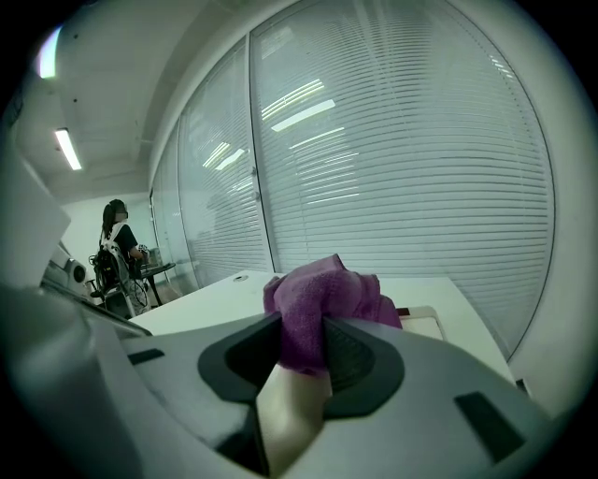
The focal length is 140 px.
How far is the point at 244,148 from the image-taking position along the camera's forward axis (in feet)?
1.846

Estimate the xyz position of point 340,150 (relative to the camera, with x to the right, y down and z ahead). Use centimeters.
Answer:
(12.1, -27.4, 38.2)

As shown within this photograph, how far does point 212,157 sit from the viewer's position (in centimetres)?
70.4

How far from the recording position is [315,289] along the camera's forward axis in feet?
0.323

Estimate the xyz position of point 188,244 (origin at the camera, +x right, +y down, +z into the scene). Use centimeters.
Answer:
(-106.8, 4.9, 112.7)

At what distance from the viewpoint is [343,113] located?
34.5 centimetres

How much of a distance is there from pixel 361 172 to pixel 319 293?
392 millimetres

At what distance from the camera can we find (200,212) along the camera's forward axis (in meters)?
0.879

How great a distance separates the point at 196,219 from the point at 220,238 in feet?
1.197

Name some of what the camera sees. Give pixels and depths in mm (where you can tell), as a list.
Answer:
- person [116, 234]
- cloth [321, 300]: 97 mm

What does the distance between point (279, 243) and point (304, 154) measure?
35.3cm

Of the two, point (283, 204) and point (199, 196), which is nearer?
point (283, 204)

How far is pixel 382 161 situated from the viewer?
331 millimetres

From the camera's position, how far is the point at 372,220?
383 millimetres

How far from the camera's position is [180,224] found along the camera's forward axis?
45.21 inches

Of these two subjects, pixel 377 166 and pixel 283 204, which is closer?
pixel 377 166

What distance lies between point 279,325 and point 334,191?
0.411 meters

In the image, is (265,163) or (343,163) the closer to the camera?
(343,163)
